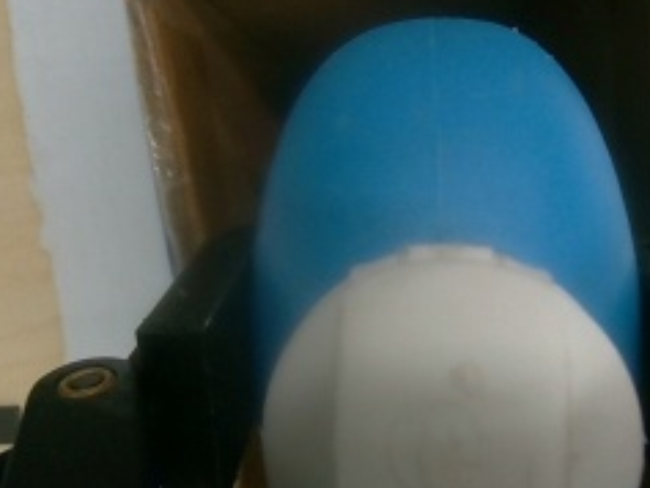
**From the camera, how far is the cardboard box at (x=201, y=154) in cm?**
The cardboard box at (x=201, y=154) sits about 12.9 centimetres away.

**Determine the distance from the cardboard box at (x=201, y=154) to the spot at pixel (x=53, y=154). Give it in cm.**
I get 20.9 centimetres.

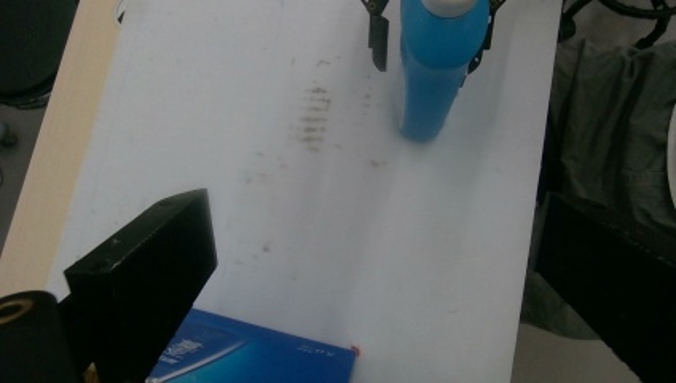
**From the camera, how far is the sheet at (x=318, y=233) in cm?**
The sheet at (x=318, y=233) sits about 36.0 centimetres away.

**Determine the distance from the spot at pixel (x=66, y=189) to the sheet at (x=318, y=233). Give it in cm.**
I get 32.3 centimetres.

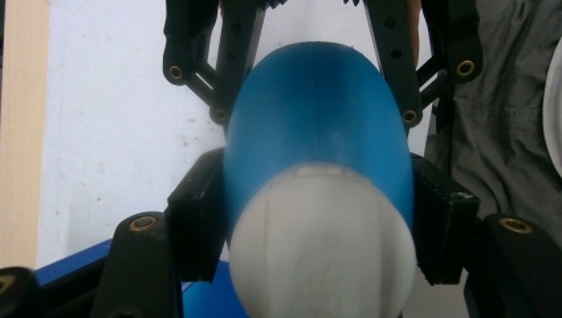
**From the camera, how far is the bottle at (x=312, y=73) in cm?**
The bottle at (x=312, y=73) sits about 6.5 centimetres away.

**Determine the distance from the bottle at (x=312, y=73) to the spot at pixel (x=85, y=82). Give it in cm.**
I get 42.7 centimetres.

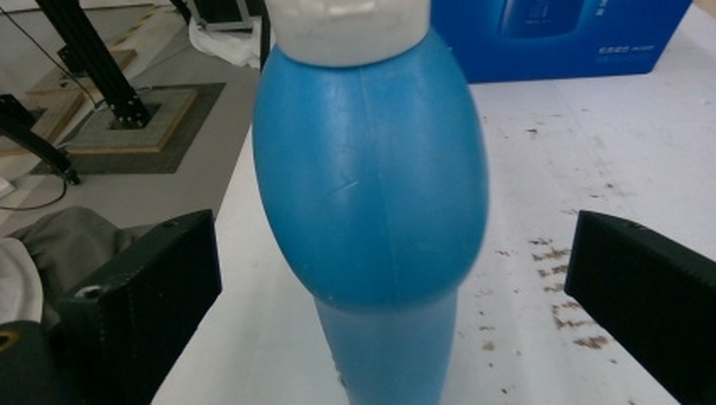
**From the camera, how far is the spot at pixel (x=203, y=53) in cm?**
The spot at pixel (x=203, y=53) sits about 194.3 centimetres away.

**Determine the distance from the spot at pixel (x=610, y=240) to the blue bottle at (x=370, y=193). Give it in cm.**
I get 5.7 centimetres.

